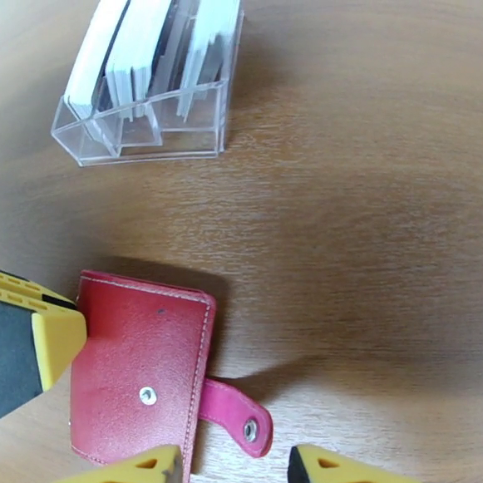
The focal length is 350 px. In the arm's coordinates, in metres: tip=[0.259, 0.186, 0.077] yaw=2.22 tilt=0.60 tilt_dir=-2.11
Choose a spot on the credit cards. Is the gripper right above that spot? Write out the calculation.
Credit cards: at (145, 66)
Where the gripper would land: (290, 389)
Error right in the image ~ -0.043 m
Error up in the image ~ 0.129 m
Image right, in the arm's axes = (cos(yaw), sin(yaw)) = (cos(2.22), sin(2.22)) = (-0.605, 0.797)
Image up, in the arm's axes = (-sin(yaw), cos(yaw)) = (-0.797, -0.605)
Move = error right * image right + error up * image up = -0.043 * (-0.605, 0.797) + 0.129 * (-0.797, -0.605) = (-0.077, -0.112) m
Goal = tip + move = (0.259, 0.186) + (-0.077, -0.112) = (0.182, 0.074) m
Distance to move = sqrt((-0.077)**2 + (-0.112)**2) = 0.136 m
Lined up (within 0.02 m)? 0.136 >= 0.02, so no
